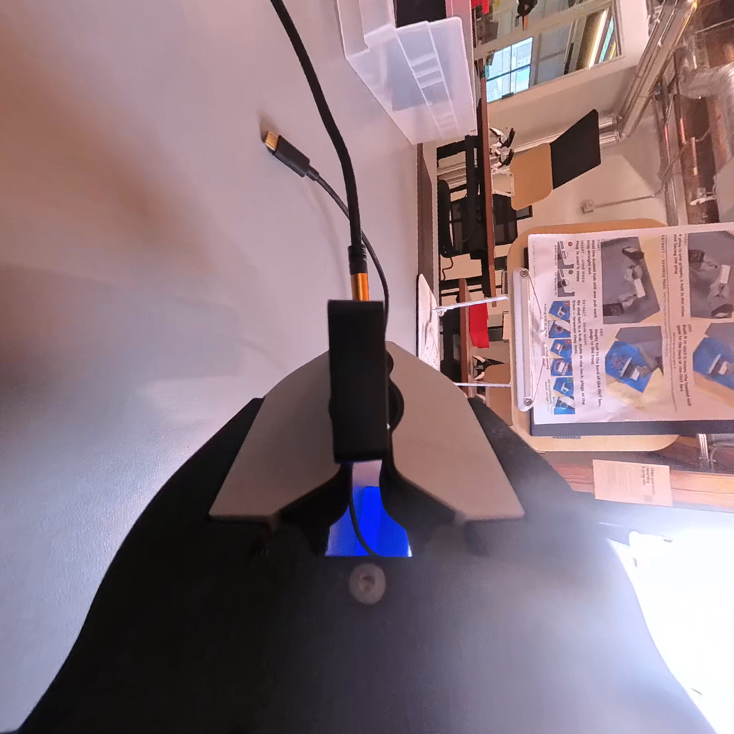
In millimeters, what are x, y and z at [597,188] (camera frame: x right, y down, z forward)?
(3133, -2427, 4182)

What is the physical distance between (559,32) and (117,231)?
6870 mm

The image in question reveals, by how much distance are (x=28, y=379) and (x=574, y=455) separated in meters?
3.828

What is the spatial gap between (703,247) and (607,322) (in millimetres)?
167

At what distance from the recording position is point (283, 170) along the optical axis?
0.630 ft

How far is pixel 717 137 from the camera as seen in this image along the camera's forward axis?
286.8 cm

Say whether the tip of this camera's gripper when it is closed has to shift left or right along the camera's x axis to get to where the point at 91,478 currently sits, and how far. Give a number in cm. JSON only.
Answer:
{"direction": "left", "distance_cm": 8.6}

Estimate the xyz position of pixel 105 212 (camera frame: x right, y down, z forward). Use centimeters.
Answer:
(-8.7, -5.2, 10.3)

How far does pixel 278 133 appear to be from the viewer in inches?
7.46

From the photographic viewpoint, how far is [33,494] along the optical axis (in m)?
0.085

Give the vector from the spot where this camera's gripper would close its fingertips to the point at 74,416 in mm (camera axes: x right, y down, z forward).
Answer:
(-88, 23, -51)

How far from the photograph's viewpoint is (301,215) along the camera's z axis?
0.688 feet

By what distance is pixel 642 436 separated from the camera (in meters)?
0.452

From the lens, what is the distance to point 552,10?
434.7cm

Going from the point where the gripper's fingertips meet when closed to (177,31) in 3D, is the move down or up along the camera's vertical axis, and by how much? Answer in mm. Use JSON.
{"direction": "up", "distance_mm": 133}

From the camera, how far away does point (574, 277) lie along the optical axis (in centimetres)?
45.9

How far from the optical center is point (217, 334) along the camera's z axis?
14.2 cm

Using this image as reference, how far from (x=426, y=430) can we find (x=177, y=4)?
7.91 inches

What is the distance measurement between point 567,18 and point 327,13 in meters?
6.280

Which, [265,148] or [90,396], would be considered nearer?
[90,396]

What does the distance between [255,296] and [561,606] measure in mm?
166

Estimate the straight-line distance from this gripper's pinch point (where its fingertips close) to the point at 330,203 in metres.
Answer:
0.164

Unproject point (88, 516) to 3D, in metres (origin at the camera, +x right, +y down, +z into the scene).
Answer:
(-0.087, 0.047, 0.096)

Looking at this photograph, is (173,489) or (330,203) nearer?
(173,489)

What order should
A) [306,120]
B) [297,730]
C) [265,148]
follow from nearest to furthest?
[297,730] → [265,148] → [306,120]

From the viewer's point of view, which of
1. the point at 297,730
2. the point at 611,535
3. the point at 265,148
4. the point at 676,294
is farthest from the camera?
the point at 611,535
